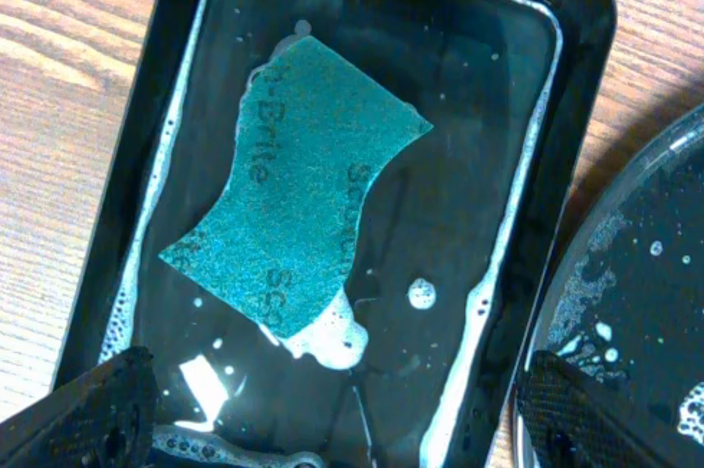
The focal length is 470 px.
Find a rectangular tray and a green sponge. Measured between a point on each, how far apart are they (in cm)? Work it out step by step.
Rectangular tray: pixel (132, 195), depth: about 21.0 cm
Green sponge: pixel (292, 195), depth: about 20.1 cm
Gap across the image: about 7.3 cm
Depth gap = 21.0 - 20.1 = 0.9 cm
Straight-line distance = sqrt(gap across the image^2 + depth gap^2) = sqrt(7.3^2 + 0.9^2) = 7.4 cm
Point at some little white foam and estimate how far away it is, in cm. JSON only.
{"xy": [334, 342], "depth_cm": 23.1}
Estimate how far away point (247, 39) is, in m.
0.22
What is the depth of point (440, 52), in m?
0.23
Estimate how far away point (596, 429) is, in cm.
6.8
